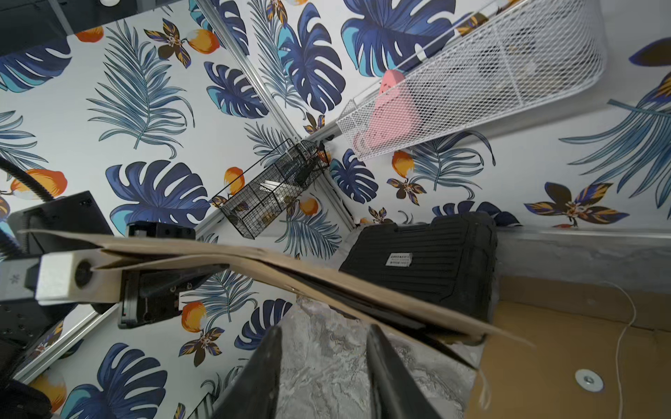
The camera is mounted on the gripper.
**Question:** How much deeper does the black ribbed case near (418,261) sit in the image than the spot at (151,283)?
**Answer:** Taking the spot at (151,283) as the reference, the black ribbed case near (418,261) is farther away by 11.7 inches.

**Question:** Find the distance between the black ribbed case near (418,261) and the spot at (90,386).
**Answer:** The distance of the black ribbed case near (418,261) from the spot at (90,386) is about 33.3 inches.

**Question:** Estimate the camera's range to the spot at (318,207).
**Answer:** The z-distance from the camera to the spot at (318,207) is 38.5 inches.

